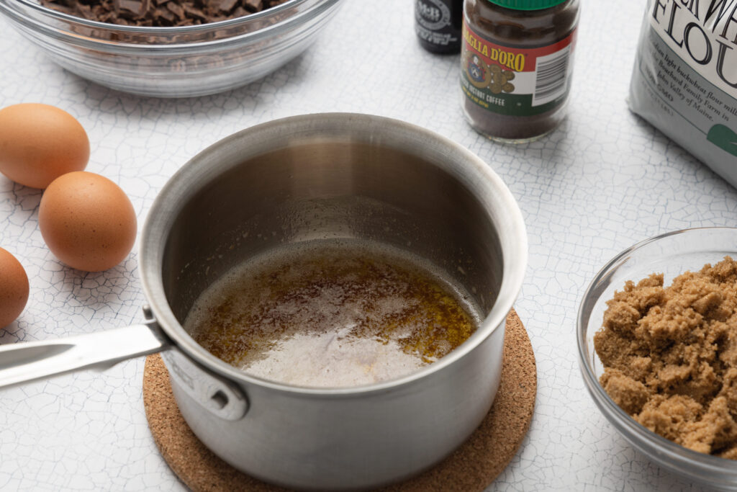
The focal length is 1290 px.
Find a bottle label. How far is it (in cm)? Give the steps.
Location: (515, 75)
Edge pixels: (460, 69), (570, 80)
Span in the image = √((570 − 460)² + (80 − 69)²) = 111 px
Physical span ≈ 5.5 cm
Distance = focal length × physical span ÷ span in the image = 1290 × 5.5 ÷ 111 = 63.9 cm
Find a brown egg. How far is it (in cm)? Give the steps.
Location: (87, 221)
Edge pixels: (53, 181), (121, 260)
Span in the image = √((121 − 53)² + (260 − 181)²) = 104 px
Physical span ≈ 4.8 cm
Distance = focal length × physical span ÷ span in the image = 1290 × 4.8 ÷ 104 = 59.5 cm
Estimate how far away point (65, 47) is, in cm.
67.4
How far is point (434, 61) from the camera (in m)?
0.736
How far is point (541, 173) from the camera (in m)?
0.673
